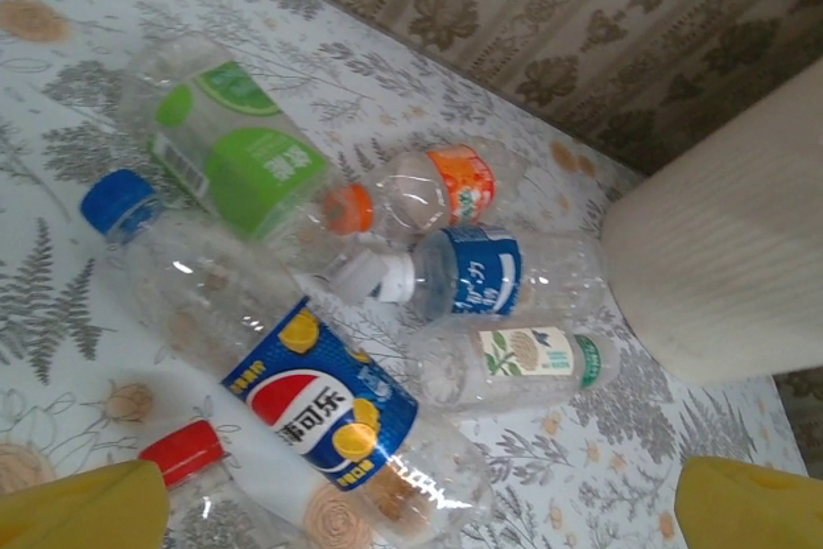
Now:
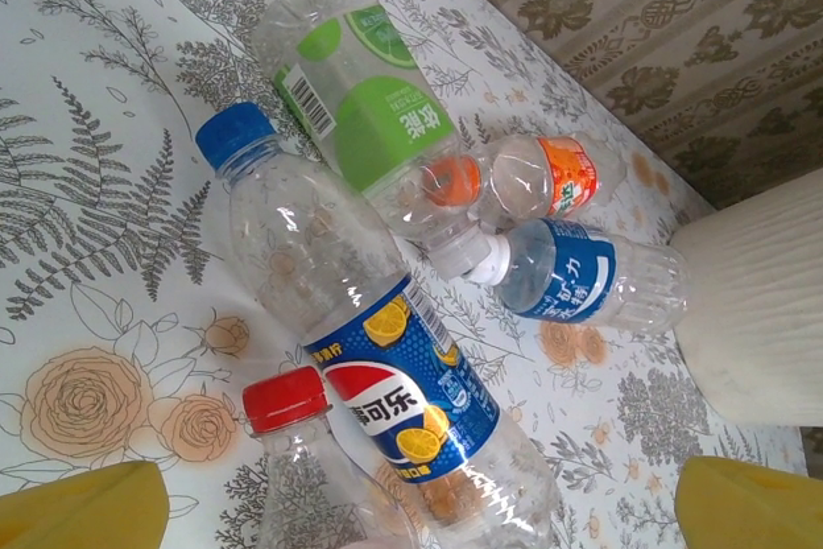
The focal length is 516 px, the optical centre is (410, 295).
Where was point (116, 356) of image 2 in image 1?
[11, 446]
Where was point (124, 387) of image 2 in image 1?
[23, 474]
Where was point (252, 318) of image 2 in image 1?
[154, 381]
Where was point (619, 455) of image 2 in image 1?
[574, 441]
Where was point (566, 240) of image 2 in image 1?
[465, 246]
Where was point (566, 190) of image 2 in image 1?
[463, 196]
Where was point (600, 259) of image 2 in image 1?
[504, 257]
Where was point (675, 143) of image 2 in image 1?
[595, 124]
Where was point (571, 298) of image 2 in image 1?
[483, 300]
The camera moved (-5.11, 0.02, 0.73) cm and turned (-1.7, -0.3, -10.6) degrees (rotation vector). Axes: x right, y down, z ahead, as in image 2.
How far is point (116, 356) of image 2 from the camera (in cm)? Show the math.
Same point in image 1: (11, 446)
Lens distortion: small
With the camera's turn undone = (11, 446) rotated by (1.7, 0.3, 10.6) degrees = (-2, 354)
Disparity in x = -2 - 116 = -118 px
Pixels from centre = -2 - 410 = -412 px
Depth = (focal length * move right - pixels from centre * move ahead) / disparity = (516 * (-5.11) - (-412) * 0.73) / (-118) = (-2636.76 - (-300.76)) / (-118) = -2336 / (-118) = 19.8 cm
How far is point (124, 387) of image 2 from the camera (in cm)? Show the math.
Same point in image 1: (23, 474)
Lens distortion: small
With the camera's turn undone = (23, 474) rotated by (1.7, 0.3, 10.6) degrees = (6, 384)
Disparity in x = 6 - 124 = -118 px
Pixels from centre = 6 - 410 = -404 px
Depth = (focal length * move right - pixels from centre * move ahead) / disparity = (516 * (-5.11) - (-404) * 0.73) / (-118) = (-2636.76 - (-294.92)) / (-118) = -2341.84 / (-118) = 19.8 cm
